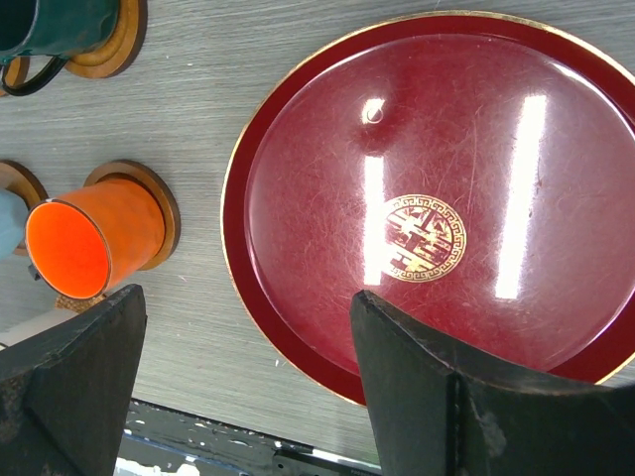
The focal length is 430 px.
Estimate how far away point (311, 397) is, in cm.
42.0
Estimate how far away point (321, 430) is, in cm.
43.0
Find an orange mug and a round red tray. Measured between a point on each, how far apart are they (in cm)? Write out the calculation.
Orange mug: at (101, 232), depth ≈ 32.0 cm
Round red tray: at (454, 174), depth ≈ 29.5 cm
Difference across the image ≈ 25.6 cm
Depth difference = 32.0 - 29.5 = 2.5 cm
Distance = sqrt(difference across the image^2 + depth difference^2) = sqrt(25.6^2 + 2.5^2) = 25.7 cm
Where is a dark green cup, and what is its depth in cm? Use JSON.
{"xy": [61, 29], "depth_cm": 29.4}
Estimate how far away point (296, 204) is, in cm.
34.9
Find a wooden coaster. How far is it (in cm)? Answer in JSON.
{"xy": [119, 169], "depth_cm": 39.4}
